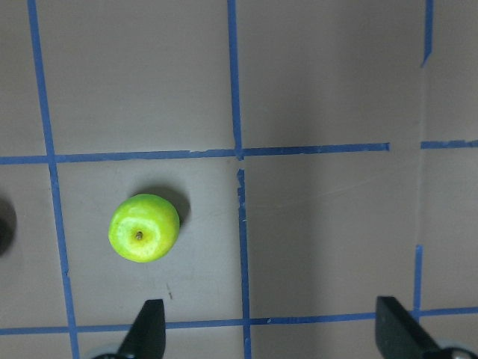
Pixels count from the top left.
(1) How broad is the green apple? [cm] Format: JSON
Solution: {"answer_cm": 7.6}
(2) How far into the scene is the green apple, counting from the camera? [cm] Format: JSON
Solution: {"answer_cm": 39.3}
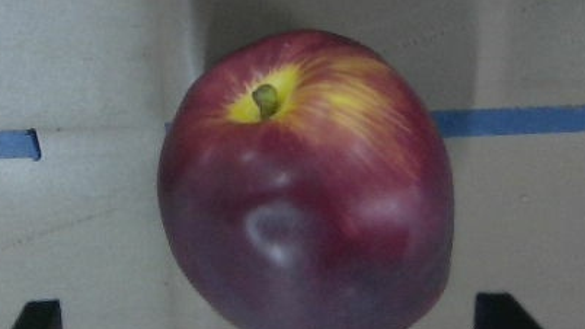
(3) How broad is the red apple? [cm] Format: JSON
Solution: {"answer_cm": 7.0}
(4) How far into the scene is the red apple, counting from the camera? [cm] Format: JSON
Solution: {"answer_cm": 15.0}
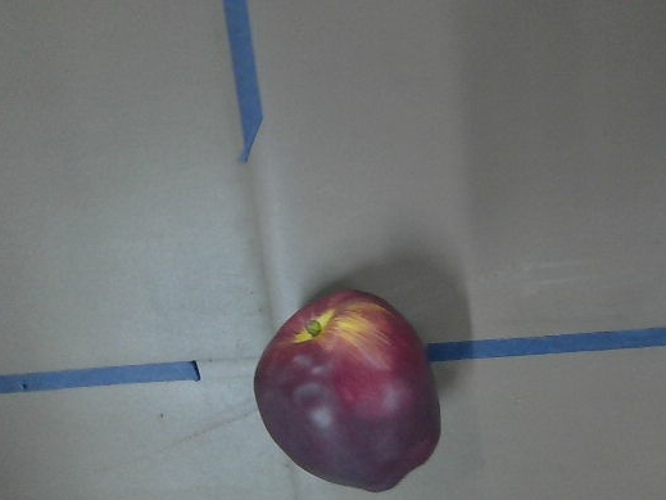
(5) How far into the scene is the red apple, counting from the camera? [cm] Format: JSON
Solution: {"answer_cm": 23.3}
